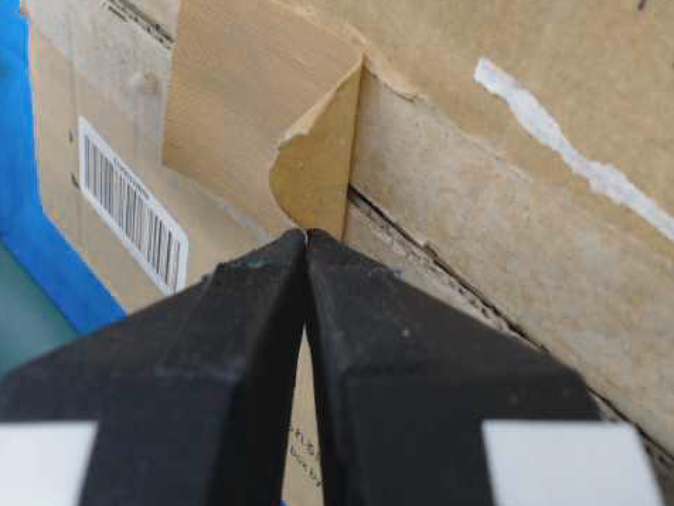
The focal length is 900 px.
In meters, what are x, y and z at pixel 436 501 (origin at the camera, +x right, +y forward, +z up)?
(0.007, 0.060, -0.016)

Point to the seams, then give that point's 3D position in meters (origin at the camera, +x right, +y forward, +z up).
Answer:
(483, 298), at (0.019, 0.120, -0.006)

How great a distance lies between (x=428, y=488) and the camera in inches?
2.41

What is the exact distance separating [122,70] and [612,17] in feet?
0.393

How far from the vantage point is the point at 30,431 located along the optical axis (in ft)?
0.209

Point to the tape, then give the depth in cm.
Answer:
(264, 101), 14.8 cm

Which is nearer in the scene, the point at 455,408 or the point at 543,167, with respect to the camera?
the point at 455,408

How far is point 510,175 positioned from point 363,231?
1.99 inches

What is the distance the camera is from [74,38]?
0.203 m

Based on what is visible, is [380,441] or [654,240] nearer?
[380,441]

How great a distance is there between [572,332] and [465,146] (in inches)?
1.04

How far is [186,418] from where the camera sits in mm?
65

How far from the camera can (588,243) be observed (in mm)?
104

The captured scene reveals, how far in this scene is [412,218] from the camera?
0.417 ft

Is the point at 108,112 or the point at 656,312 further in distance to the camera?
the point at 108,112

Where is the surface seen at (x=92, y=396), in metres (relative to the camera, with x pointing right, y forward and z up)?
(-0.018, 0.067, -0.011)

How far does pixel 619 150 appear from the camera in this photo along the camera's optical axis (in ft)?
0.321

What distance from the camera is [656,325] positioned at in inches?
3.94
